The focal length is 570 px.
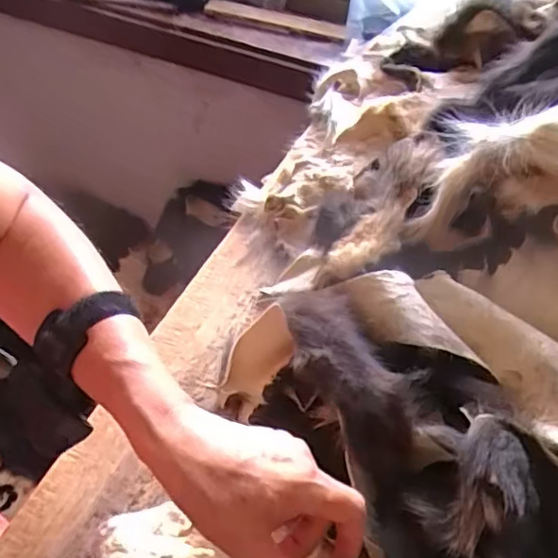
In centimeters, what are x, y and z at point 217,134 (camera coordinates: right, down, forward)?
(-11.4, -27.0, 106.1)

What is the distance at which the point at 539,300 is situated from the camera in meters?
0.425

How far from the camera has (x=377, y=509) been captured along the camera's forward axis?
38.8 centimetres

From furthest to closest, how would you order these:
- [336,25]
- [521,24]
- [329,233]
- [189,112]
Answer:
[189,112] → [336,25] → [521,24] → [329,233]

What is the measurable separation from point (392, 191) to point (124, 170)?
33.20 inches

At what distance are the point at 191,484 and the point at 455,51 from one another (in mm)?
619

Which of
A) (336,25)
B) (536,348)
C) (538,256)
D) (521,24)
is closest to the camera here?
(536,348)

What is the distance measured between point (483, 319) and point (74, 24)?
942 mm

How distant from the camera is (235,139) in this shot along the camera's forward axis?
3.452 ft

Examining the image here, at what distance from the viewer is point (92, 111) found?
1.137 m

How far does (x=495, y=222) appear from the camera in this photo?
1.523 ft

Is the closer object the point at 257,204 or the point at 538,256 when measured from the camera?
the point at 538,256

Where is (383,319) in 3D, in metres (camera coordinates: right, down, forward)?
(0.079, 0.030, 0.434)

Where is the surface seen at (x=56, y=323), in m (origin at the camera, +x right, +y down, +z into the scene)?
(-0.140, 0.028, 0.365)

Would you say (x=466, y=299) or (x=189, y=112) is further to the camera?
(x=189, y=112)

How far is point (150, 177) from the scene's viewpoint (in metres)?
1.184

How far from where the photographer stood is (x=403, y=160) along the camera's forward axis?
49.8 cm

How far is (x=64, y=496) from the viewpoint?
419 mm

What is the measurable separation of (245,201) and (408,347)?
0.265 metres

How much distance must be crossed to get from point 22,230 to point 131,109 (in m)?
0.785

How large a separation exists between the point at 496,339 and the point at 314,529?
0.185m

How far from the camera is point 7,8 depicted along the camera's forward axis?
1.045 metres

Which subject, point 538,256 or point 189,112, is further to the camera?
point 189,112
